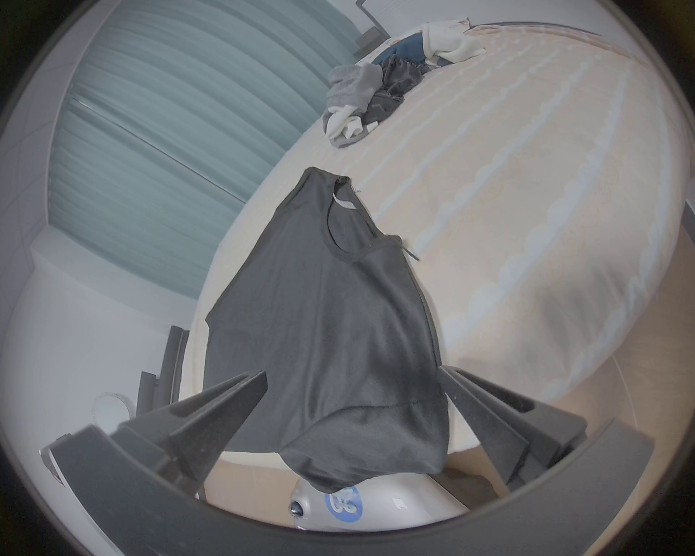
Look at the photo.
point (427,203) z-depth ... 0.167 m
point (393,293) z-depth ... 0.145 m
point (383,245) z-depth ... 0.162 m
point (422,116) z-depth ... 0.233 m
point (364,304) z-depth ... 0.164 m
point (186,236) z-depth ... 1.542 m
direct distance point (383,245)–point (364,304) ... 0.055 m
